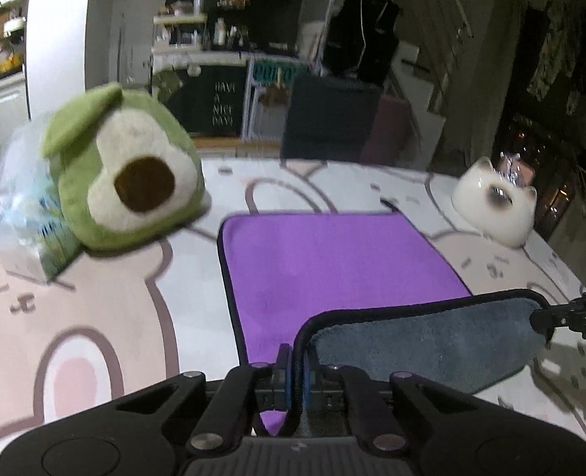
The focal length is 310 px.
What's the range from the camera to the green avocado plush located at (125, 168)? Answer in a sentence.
The green avocado plush located at (125, 168) sits 282 millimeters from the camera.
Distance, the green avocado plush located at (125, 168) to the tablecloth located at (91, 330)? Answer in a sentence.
The estimated distance from the tablecloth located at (91, 330) to the green avocado plush located at (125, 168) is 163 millimeters.
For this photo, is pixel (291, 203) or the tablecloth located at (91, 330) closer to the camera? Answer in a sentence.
Between pixel (291, 203) and the tablecloth located at (91, 330), the one more in the foreground is the tablecloth located at (91, 330).
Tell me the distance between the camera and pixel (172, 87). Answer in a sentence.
As far as I can tell, pixel (172, 87) is 1697 millimeters from the camera.
